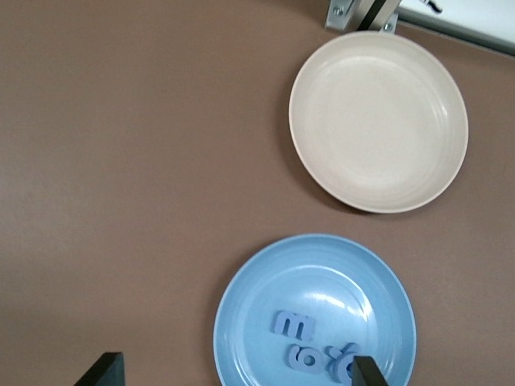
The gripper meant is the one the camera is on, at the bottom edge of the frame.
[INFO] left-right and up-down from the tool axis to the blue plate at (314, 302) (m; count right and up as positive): 0.062, -0.033
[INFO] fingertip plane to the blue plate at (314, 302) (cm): 22.4
